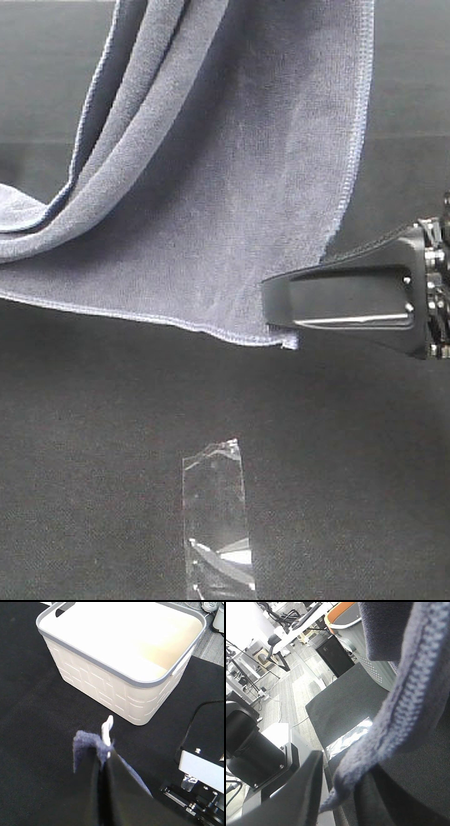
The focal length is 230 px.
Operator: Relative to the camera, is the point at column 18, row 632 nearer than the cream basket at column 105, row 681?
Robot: no
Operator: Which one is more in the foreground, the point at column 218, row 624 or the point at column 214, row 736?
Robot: point at column 214, row 736
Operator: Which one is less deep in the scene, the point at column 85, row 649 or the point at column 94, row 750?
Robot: point at column 94, row 750
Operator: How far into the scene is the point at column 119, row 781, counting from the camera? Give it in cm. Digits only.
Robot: 8.6
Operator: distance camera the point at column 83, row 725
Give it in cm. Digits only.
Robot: 62.4
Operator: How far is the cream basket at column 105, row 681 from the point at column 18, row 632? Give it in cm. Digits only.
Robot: 50.4
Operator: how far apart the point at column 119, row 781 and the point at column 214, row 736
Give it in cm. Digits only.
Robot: 56.8
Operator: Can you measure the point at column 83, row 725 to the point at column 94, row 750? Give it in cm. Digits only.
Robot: 51.8
